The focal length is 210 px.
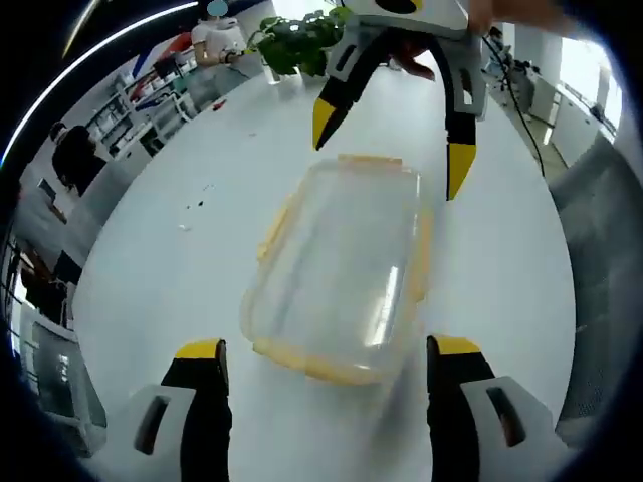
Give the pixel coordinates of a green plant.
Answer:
(296, 35)

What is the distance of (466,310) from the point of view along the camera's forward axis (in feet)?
0.542

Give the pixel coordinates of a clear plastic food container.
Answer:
[342, 266]

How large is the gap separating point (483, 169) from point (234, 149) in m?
0.486

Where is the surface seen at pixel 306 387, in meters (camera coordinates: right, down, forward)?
(-0.018, 0.131, 0.160)

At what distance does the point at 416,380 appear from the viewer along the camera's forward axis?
5.70 inches

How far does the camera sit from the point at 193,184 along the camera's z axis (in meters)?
0.379

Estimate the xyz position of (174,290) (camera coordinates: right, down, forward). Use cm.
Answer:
(-22.1, 7.1, 24.5)

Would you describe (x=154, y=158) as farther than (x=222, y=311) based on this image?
Yes

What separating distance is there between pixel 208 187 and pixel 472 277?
43.8cm

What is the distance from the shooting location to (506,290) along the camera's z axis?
0.161 m

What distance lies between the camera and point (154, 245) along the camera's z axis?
0.310 m

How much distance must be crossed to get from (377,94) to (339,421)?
0.621m

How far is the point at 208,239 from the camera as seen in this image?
28.0 centimetres

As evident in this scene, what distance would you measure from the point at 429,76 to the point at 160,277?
44.3cm

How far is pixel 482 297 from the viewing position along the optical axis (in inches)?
6.56

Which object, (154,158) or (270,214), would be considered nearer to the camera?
(270,214)

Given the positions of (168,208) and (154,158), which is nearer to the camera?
(168,208)

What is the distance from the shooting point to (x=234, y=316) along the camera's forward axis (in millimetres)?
210
